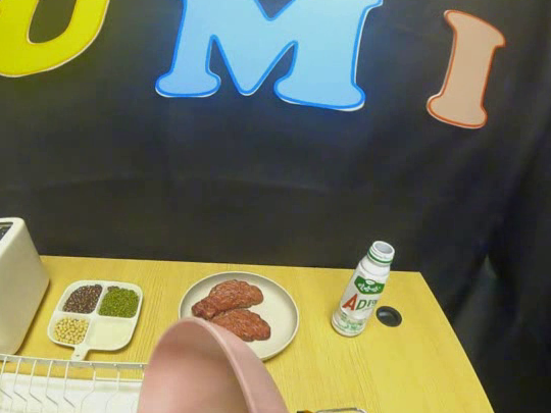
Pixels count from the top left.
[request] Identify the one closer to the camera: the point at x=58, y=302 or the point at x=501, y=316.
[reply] The nearer one is the point at x=58, y=302.
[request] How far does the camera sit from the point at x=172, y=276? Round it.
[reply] I'd say 58cm.
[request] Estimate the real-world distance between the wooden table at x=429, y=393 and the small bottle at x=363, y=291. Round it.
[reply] The distance is about 22cm.
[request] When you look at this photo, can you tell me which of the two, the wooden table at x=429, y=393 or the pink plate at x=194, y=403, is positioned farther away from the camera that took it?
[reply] It's the wooden table.
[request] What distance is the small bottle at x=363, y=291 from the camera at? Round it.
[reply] 44cm from the camera.
